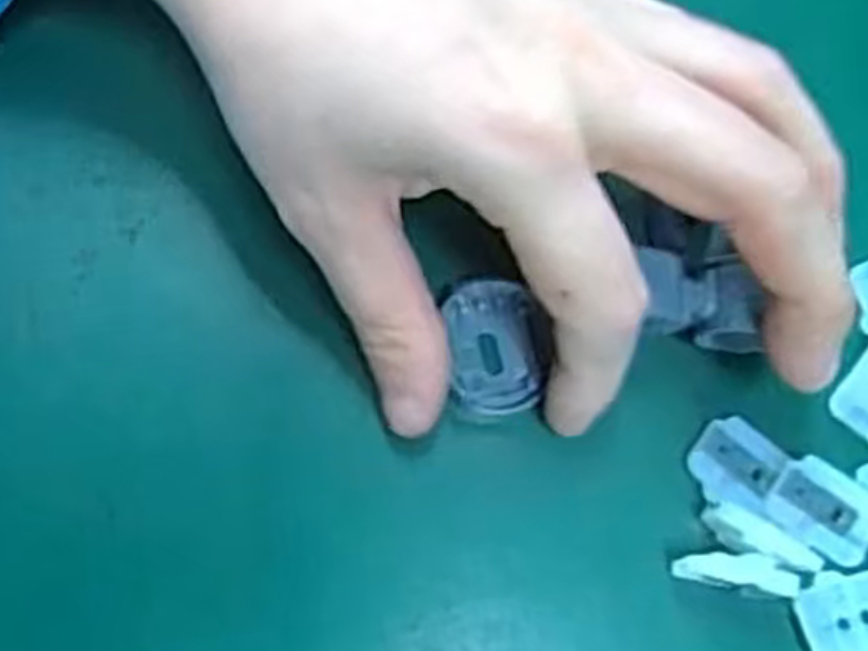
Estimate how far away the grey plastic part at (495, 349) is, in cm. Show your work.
Edges: (495, 278), (495, 421)
Actual size ≈ 3.1 cm
Apparent size = 421 - 278 = 143 px
Focal length ≈ 1120 px
Depth = focal length · actual size / apparent size = 1120 · 3.1 / 143 = 24.3 cm
